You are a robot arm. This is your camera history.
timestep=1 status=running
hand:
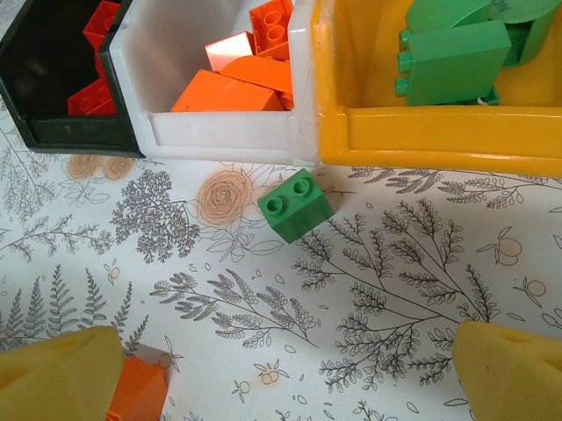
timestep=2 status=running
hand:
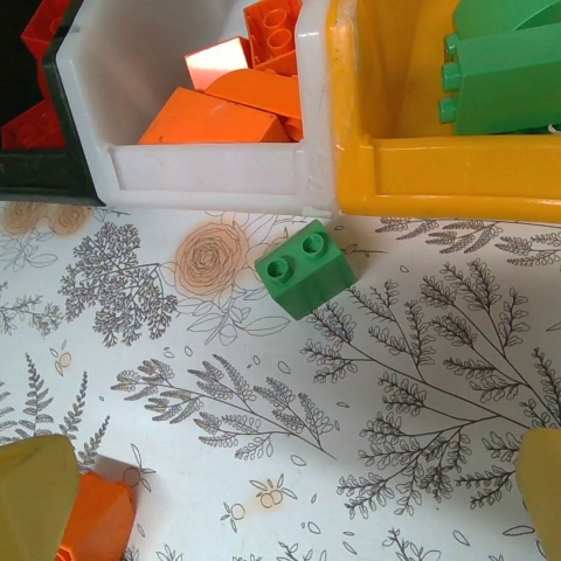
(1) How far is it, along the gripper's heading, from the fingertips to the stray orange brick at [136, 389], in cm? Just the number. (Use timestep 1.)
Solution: 4.9
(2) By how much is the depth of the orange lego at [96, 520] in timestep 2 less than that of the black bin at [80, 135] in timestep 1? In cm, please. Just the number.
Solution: 7.3
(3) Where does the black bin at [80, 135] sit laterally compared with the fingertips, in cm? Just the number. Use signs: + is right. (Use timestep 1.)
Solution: -14.5
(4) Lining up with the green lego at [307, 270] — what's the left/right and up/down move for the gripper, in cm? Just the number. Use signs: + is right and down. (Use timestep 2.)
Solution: 0.5, -0.2
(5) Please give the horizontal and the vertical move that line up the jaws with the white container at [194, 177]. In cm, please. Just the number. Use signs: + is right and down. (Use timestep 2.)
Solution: -4.2, -2.9
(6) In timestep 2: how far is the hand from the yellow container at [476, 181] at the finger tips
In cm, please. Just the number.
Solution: 10.9
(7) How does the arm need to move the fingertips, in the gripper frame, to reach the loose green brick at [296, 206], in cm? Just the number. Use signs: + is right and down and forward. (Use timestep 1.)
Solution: 0.6, 0.0, 8.7
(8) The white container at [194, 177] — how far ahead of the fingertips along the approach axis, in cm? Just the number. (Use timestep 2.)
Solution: 12.8
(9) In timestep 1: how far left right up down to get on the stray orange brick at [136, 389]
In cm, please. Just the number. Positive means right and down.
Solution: -7.6, 8.4
